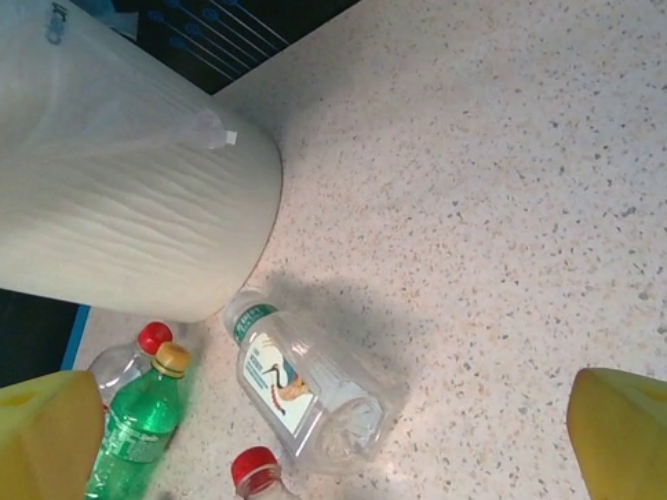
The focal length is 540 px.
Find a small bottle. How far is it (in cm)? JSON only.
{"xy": [313, 389], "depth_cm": 30.4}
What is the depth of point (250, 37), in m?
0.623
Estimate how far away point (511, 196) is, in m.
0.328
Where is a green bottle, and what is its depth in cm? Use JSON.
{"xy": [148, 407], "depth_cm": 46.6}
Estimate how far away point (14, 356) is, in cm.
74.6
